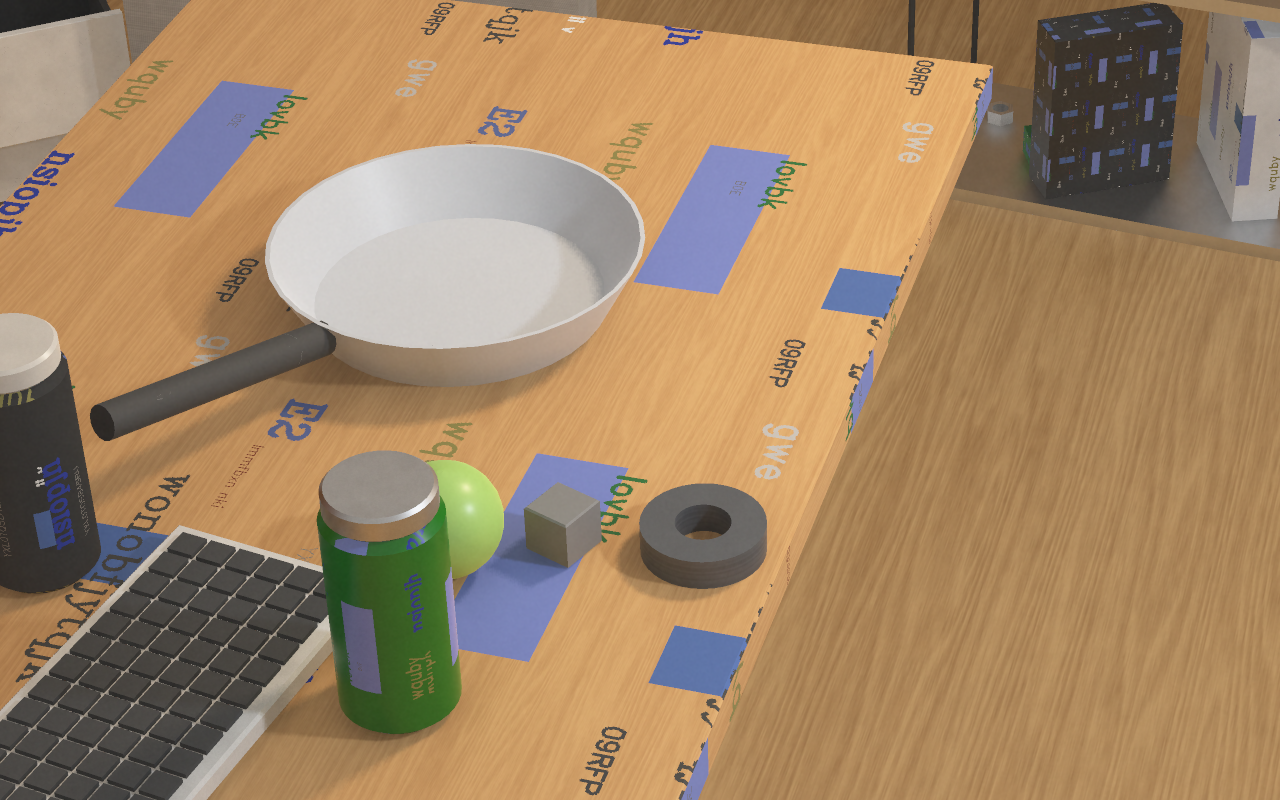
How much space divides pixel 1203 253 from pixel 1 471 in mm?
2158

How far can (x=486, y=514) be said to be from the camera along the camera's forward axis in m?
1.547

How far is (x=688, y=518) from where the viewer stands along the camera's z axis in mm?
1599

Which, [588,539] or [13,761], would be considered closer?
[13,761]

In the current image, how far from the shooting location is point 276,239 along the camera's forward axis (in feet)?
5.889

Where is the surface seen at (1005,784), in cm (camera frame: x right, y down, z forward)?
(34.6, 36.4, 267.3)

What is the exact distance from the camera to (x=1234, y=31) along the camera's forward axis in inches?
132.38

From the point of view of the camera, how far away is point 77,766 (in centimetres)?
144.3

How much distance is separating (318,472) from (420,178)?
28.8 cm

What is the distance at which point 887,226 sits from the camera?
6.118 feet

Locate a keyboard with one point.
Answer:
(168, 676)

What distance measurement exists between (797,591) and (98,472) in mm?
1344

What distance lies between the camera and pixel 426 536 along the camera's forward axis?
1408 mm

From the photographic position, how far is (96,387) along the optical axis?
5.715 feet

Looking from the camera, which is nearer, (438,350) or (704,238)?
(438,350)

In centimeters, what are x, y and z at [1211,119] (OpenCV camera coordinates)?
(70.9, -34.8, 350.2)

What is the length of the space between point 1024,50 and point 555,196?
2082mm

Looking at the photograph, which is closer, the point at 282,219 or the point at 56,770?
the point at 56,770
